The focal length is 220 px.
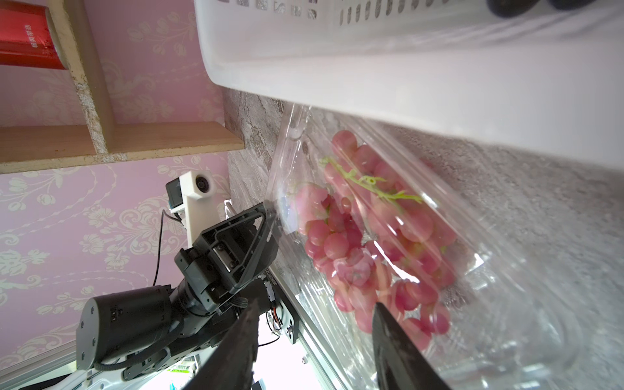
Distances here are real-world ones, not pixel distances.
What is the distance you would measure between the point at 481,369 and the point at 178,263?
0.259 meters

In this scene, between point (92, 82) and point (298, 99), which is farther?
point (92, 82)

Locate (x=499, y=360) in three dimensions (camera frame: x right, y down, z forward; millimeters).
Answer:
(117, 99, 137)

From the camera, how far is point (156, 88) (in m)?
0.476

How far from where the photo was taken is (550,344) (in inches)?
4.57

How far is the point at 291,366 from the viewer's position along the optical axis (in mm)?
446

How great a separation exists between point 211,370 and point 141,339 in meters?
0.221

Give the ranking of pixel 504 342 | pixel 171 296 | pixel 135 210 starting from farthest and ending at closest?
pixel 135 210 > pixel 171 296 > pixel 504 342

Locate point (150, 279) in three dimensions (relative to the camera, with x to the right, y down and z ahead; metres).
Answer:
(-0.460, 0.233, 0.622)

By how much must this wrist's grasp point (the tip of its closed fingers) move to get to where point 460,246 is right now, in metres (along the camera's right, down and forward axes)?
(0.096, -0.017, 0.048)

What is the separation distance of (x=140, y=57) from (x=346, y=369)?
632mm

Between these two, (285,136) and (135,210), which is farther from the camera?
(135,210)

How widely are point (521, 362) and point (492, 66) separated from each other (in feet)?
0.570

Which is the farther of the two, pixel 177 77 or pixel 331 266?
pixel 177 77

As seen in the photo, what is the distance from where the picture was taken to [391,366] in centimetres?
6.6

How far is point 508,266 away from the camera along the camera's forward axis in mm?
125

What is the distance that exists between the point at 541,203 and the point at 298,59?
0.133 m

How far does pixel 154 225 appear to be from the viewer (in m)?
0.575

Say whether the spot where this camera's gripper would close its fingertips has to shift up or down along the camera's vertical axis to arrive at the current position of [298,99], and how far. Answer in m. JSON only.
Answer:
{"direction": "up", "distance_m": 0.081}

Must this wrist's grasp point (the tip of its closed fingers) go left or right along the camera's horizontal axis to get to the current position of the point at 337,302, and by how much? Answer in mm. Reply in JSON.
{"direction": "right", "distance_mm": 19}

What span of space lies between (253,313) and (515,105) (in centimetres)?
9.6

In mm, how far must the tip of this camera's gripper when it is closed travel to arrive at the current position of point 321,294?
220

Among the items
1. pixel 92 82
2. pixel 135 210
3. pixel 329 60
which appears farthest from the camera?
pixel 135 210

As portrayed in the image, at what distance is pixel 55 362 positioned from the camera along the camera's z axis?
20.91 inches

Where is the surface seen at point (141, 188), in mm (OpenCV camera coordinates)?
(-413, -7, 528)

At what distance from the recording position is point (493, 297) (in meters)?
0.133

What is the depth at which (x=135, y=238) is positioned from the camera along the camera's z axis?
1.842ft
